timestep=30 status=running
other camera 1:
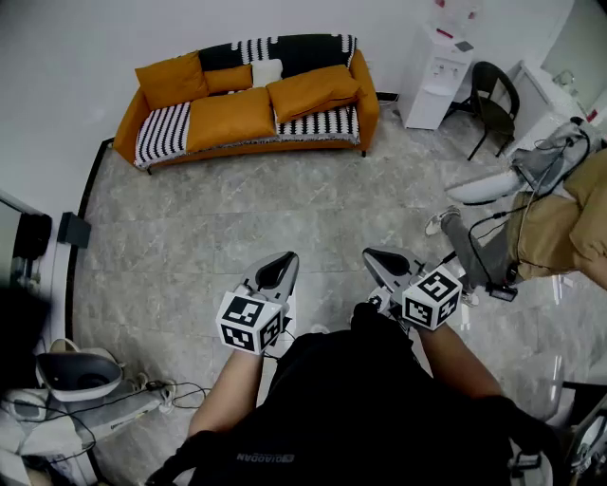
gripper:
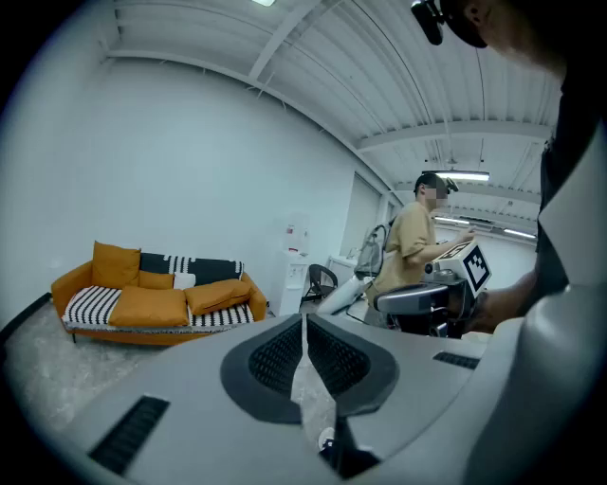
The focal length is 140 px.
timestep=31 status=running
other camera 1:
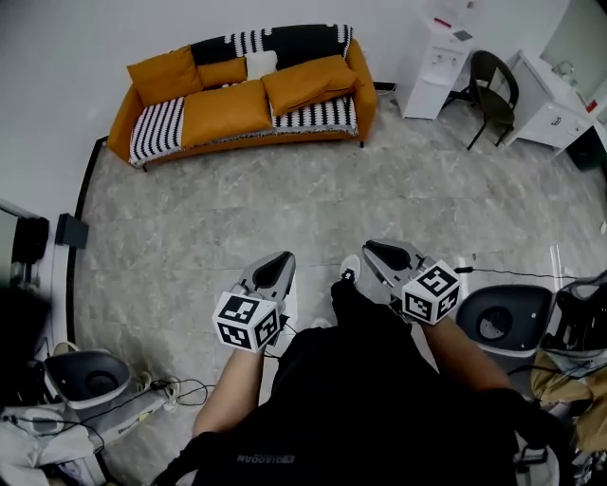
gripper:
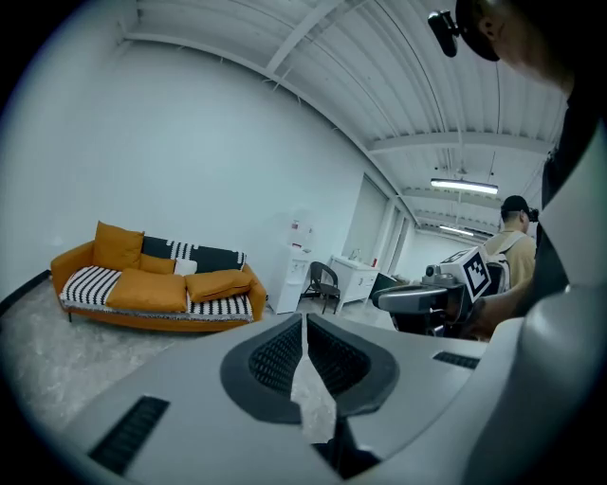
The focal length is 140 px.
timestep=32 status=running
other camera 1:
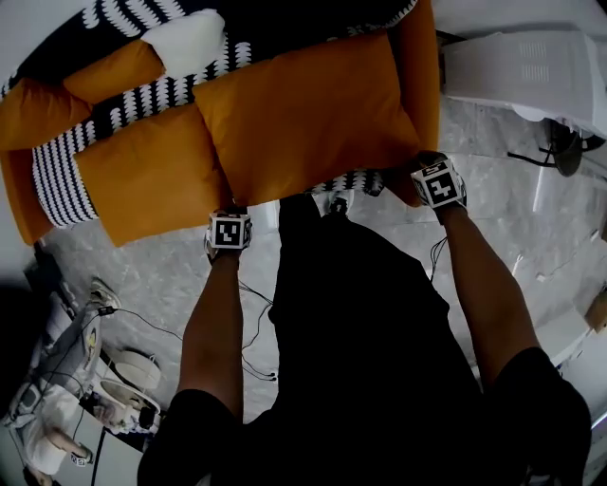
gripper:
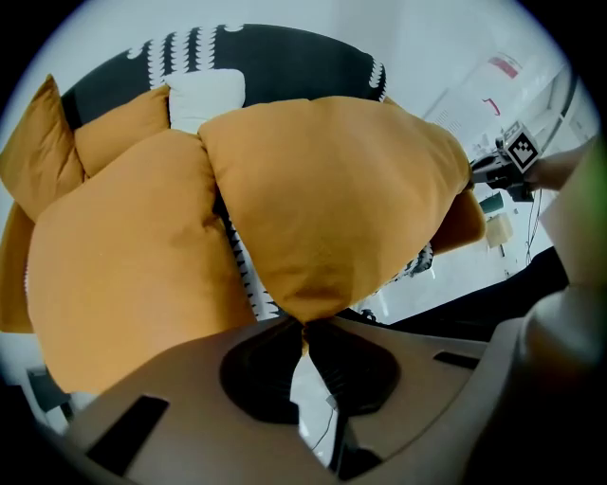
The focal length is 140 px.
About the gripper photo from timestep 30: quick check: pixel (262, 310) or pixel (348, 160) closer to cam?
pixel (262, 310)
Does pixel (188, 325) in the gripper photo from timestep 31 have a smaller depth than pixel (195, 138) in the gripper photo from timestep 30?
yes
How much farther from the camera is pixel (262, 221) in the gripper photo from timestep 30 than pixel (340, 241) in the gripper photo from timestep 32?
5.0 feet
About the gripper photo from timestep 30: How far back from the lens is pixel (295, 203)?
approx. 6.1 feet
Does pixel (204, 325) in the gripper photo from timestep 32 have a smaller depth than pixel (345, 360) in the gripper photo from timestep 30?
no
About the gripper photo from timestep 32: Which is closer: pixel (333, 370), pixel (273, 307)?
pixel (333, 370)
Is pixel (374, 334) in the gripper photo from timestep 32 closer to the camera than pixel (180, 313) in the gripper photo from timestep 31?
yes
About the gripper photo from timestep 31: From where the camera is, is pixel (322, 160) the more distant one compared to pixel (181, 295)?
yes
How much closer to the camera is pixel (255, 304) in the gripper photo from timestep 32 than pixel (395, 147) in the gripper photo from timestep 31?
5.1 feet
